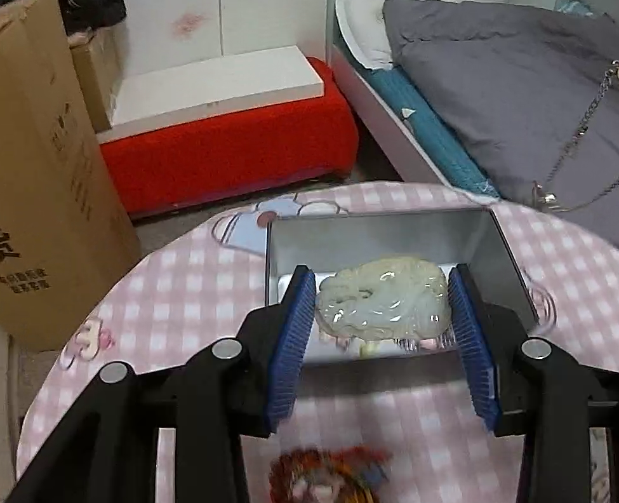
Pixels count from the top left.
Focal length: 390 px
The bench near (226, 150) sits 108.9 centimeters from the camera.
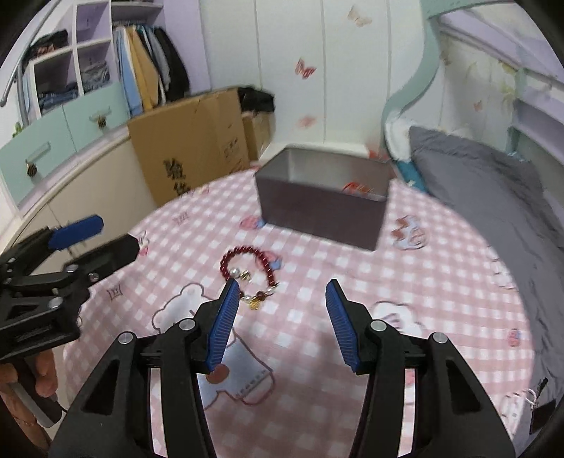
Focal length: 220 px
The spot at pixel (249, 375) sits 13.9 centimeters from the camera.
